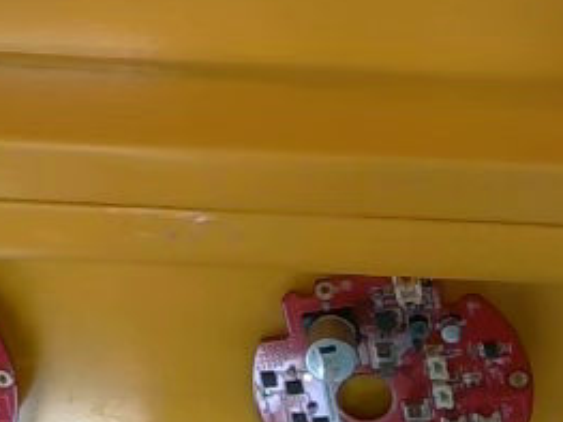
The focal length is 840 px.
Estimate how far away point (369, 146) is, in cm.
20.2
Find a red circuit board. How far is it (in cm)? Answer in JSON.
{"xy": [484, 378], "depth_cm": 27.4}
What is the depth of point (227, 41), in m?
0.250
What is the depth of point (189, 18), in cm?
24.8
